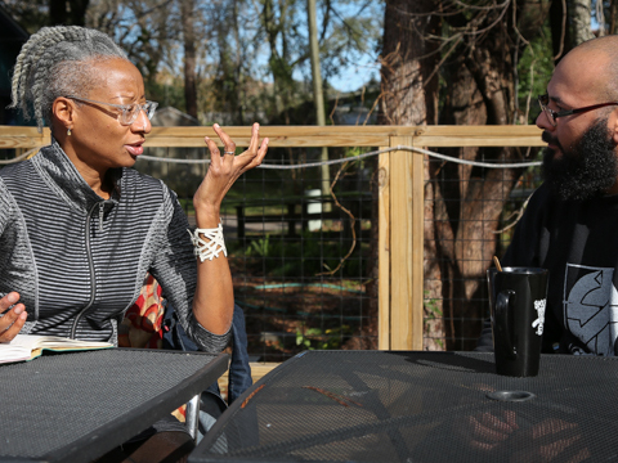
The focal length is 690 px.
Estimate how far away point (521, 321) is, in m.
1.42
